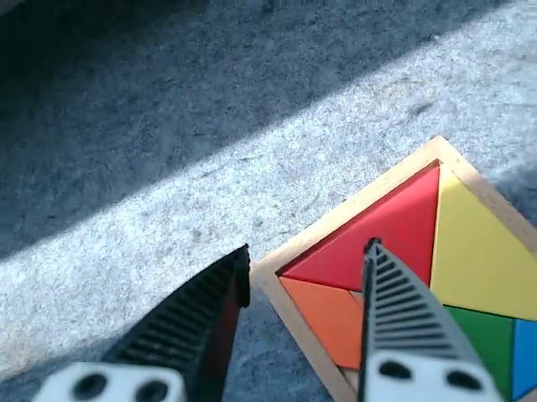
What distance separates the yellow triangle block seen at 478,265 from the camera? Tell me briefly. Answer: 6.7 inches from the camera.
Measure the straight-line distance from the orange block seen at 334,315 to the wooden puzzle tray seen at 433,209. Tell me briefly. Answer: About 2.7 inches.
